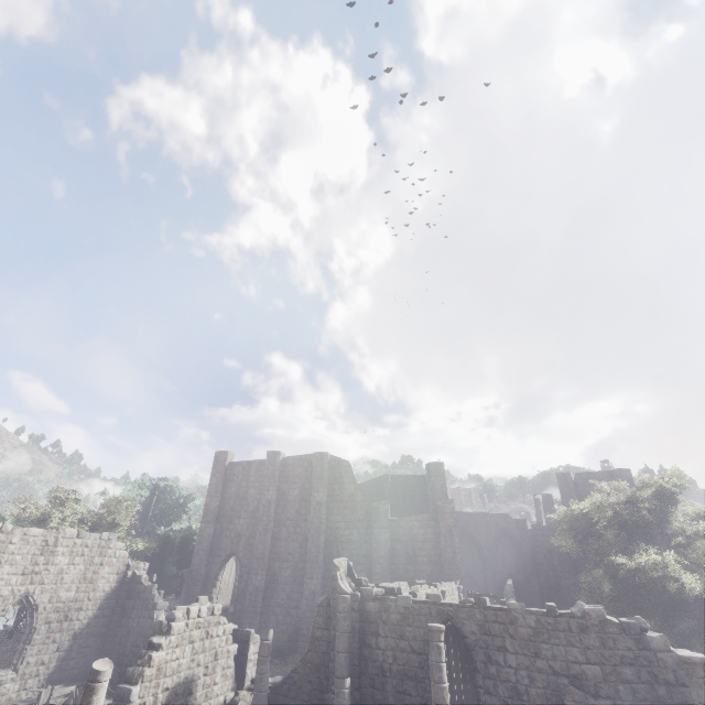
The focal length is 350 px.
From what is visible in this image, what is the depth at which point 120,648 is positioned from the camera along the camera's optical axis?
63.6 ft

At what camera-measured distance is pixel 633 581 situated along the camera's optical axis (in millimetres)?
16734

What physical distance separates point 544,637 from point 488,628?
1.91 meters

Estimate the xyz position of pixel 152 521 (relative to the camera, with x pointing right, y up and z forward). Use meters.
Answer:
(-20.93, -17.70, 36.91)

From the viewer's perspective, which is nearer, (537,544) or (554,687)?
(554,687)

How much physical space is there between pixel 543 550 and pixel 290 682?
27.3 meters

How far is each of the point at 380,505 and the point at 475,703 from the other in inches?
596

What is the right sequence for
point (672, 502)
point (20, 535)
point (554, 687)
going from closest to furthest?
point (554, 687), point (20, 535), point (672, 502)

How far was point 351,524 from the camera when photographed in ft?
90.7

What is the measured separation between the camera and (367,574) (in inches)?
1017

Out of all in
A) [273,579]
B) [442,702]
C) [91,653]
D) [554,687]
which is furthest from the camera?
[273,579]

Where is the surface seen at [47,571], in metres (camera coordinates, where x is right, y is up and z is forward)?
(-15.62, -11.21, 18.08)

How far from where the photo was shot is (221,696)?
1505cm

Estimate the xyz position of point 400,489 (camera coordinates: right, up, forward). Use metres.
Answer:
(5.06, -14.49, 37.25)

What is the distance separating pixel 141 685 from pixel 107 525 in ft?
42.4

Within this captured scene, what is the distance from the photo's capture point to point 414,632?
14.3 metres

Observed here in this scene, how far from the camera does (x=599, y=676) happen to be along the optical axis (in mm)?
11664

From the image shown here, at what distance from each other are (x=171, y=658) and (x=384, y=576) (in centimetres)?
1572

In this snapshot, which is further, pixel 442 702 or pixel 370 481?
pixel 370 481

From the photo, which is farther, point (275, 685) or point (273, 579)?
point (273, 579)

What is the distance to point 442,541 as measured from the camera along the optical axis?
84.6ft

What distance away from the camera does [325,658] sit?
15180mm

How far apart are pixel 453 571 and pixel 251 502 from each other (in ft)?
54.2
